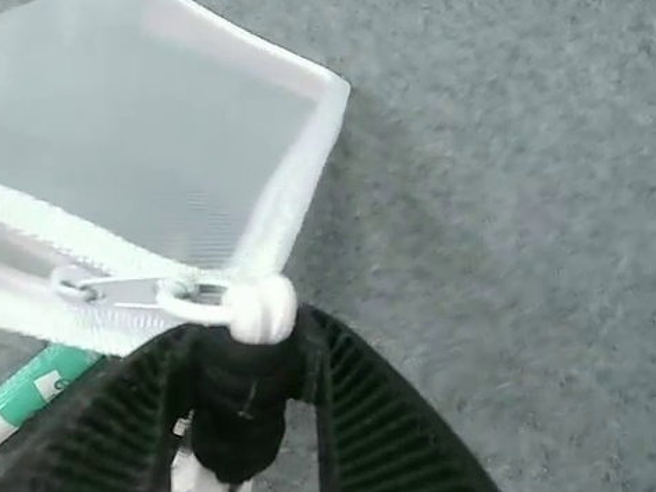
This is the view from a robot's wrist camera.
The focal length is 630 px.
From where the picture was taken, the spot at pixel (228, 480) is about 13 cm away.
The spot at pixel (619, 59) sits 34 cm from the camera.
The real-world distance between the spot at pixel (569, 164) and the spot at pixel (434, 27) is approximately 10 cm.
Comparing the spot at pixel (242, 328) and the spot at pixel (569, 164), the more distant object is the spot at pixel (569, 164).
From the lens, the spot at pixel (466, 154) is about 32 cm away.
The real-world distance between the spot at pixel (466, 154) and the spot at pixel (242, 328) is approximately 23 cm.
The distance between the lens and the spot at pixel (434, 27) is 32 cm.
From where the picture was taken, the spot at pixel (330, 414) is about 10 cm away.
